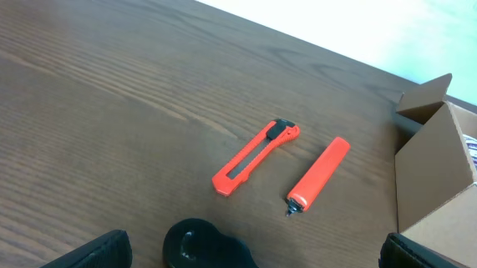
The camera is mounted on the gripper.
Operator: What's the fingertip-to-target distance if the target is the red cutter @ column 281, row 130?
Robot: 24.1 cm
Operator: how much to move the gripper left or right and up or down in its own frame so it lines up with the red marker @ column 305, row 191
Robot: right by 4.8 cm, then down by 7.5 cm
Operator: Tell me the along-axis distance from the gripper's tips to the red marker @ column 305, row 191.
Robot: 14.2 cm
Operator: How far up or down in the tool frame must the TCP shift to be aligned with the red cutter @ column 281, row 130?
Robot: down by 5.0 cm
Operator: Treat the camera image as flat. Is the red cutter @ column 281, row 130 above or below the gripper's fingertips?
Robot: above
